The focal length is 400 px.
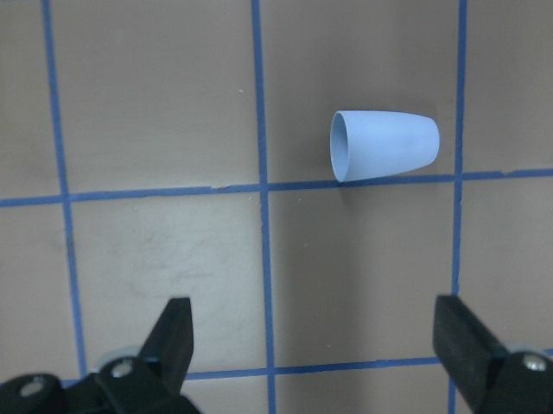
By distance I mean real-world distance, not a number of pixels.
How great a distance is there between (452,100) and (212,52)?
0.950ft

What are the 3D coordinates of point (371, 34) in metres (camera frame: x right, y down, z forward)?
(0.102, -0.200, 0.470)

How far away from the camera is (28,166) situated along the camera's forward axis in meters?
0.477

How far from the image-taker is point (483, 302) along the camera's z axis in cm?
51.7

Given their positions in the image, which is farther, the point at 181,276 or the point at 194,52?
the point at 181,276

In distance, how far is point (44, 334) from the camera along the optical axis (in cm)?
50.5

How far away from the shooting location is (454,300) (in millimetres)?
136

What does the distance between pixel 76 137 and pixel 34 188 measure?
0.081 m

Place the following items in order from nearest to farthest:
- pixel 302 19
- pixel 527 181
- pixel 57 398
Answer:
pixel 57 398, pixel 302 19, pixel 527 181

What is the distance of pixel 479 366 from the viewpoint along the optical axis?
110mm

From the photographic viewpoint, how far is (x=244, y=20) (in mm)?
463

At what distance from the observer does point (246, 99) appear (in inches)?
18.70

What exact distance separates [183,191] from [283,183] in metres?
0.121

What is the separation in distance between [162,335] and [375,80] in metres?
0.431

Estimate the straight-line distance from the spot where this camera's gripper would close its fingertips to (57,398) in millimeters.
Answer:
92

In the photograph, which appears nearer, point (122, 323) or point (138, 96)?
point (138, 96)

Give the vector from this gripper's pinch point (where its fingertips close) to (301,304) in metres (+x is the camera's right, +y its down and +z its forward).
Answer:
(0.012, 0.087, 0.351)

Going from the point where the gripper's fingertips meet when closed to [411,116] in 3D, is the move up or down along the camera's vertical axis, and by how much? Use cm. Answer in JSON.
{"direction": "up", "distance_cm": 13.5}

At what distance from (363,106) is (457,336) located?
0.393 meters

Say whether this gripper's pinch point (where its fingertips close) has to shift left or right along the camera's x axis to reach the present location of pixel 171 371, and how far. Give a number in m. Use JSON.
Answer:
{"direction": "left", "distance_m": 0.045}

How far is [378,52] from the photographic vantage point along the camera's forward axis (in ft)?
1.552

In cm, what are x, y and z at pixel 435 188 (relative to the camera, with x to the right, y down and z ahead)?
(18.7, -2.1, 49.7)

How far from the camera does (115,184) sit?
1.584 ft

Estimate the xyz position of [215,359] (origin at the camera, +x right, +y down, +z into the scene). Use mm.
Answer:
(-87, 197, 516)

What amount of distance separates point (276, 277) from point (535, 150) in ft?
1.160

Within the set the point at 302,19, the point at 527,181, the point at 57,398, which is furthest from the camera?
the point at 527,181

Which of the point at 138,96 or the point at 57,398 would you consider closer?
the point at 57,398
